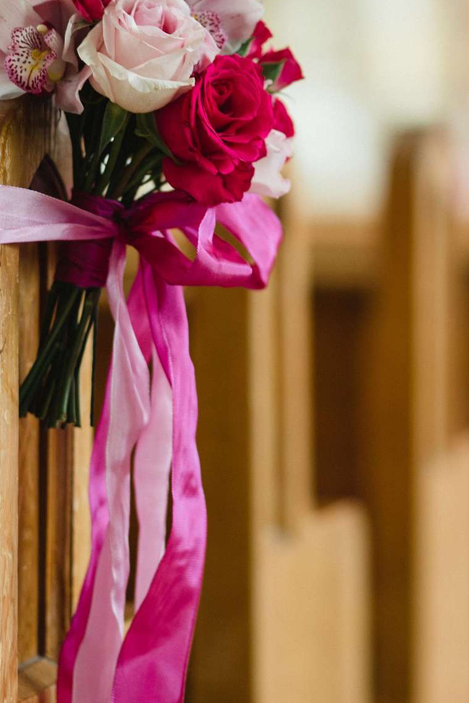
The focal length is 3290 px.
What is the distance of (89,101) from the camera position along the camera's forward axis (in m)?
2.43

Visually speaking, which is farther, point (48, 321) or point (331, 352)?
point (331, 352)

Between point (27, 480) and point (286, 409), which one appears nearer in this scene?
point (27, 480)

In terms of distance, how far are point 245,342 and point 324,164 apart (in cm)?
995

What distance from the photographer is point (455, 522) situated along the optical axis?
15.7 feet

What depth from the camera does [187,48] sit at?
228 centimetres

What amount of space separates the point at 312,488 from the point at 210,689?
281cm

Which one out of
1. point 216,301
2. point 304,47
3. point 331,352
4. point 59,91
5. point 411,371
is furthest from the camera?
point 304,47

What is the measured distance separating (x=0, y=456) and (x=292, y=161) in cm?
97

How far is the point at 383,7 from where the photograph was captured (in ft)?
44.8

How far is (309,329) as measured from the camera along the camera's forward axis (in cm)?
546

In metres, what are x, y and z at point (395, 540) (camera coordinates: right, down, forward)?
(0.21, 0.25, 4.32)

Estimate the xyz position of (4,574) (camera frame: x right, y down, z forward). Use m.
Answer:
(-0.16, 0.16, 2.35)

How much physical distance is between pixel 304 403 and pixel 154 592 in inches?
38.9

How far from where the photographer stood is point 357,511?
12.8ft

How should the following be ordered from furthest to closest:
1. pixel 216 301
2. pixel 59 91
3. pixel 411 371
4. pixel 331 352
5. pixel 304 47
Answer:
pixel 304 47
pixel 331 352
pixel 411 371
pixel 216 301
pixel 59 91

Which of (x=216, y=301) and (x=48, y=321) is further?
(x=216, y=301)

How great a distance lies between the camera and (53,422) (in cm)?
247

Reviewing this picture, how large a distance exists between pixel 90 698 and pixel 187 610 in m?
0.10

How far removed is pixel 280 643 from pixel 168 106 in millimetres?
1216

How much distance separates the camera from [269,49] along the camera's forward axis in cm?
275

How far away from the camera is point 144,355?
2.52 metres

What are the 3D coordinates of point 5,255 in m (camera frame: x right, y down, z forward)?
(-0.16, -0.07, 2.32)
